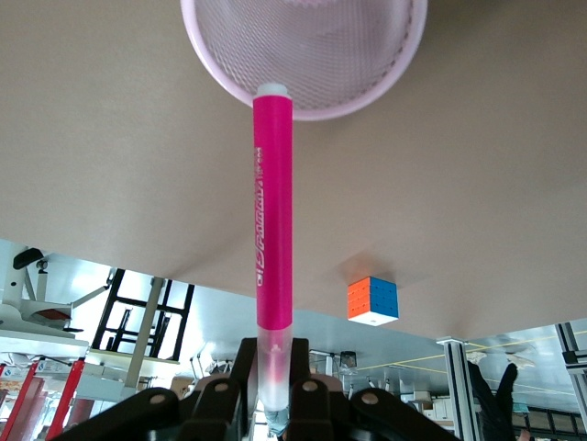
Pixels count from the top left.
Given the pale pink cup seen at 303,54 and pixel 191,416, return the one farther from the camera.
The pale pink cup seen at 303,54
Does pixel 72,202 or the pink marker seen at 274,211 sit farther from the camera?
Pixel 72,202
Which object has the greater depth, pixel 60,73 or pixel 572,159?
Pixel 572,159
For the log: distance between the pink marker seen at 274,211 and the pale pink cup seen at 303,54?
0.104 m
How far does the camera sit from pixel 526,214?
0.402 m
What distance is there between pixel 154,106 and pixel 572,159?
0.368 m
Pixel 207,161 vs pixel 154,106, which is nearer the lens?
Pixel 154,106
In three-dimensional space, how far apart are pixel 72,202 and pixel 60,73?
0.205 m
